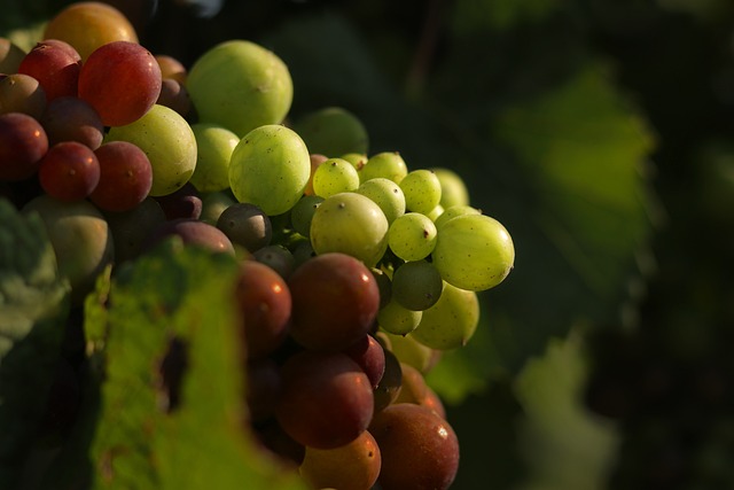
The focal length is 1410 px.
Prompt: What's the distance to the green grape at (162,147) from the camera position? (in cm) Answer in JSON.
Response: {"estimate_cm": 20.7}

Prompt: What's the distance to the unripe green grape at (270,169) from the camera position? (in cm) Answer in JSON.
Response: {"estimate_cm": 21.1}

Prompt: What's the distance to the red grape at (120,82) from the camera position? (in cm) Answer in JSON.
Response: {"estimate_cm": 20.2}

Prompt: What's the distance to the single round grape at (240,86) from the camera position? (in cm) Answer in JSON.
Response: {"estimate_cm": 23.4}

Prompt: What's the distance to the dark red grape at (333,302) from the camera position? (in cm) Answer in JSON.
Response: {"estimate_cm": 19.0}

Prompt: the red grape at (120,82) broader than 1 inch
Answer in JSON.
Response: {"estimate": false}

